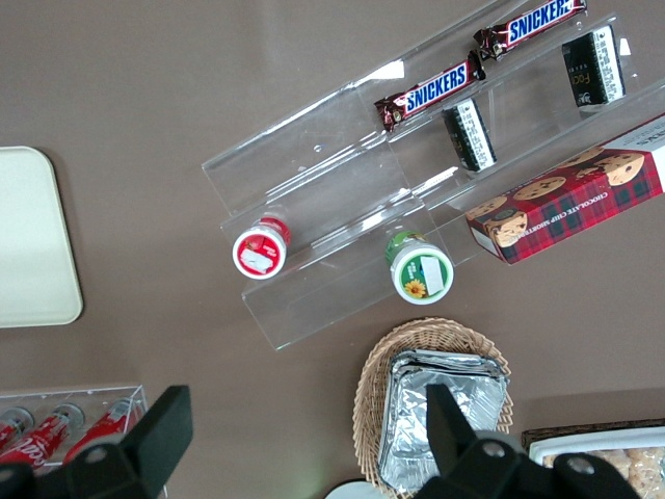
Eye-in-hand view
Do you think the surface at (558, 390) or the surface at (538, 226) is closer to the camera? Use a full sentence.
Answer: Of the surface at (558, 390) and the surface at (538, 226), the camera is closer to the surface at (538, 226).
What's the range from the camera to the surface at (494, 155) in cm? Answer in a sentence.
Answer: The camera's distance to the surface at (494, 155) comes out to 48.1 centimetres.
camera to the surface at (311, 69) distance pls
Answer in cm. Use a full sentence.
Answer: The z-distance from the camera to the surface at (311, 69) is 53.8 centimetres.
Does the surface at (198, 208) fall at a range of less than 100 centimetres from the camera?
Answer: Yes
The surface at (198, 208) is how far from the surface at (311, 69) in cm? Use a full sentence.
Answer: Going straight from the surface at (311, 69) to the surface at (198, 208) covers 24.3 centimetres.
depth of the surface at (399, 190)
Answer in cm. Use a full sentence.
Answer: From where the picture was taken, the surface at (399, 190) is about 57.3 centimetres away.
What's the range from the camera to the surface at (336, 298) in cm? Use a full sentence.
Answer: The surface at (336, 298) lies at roughly 51.4 centimetres from the camera.
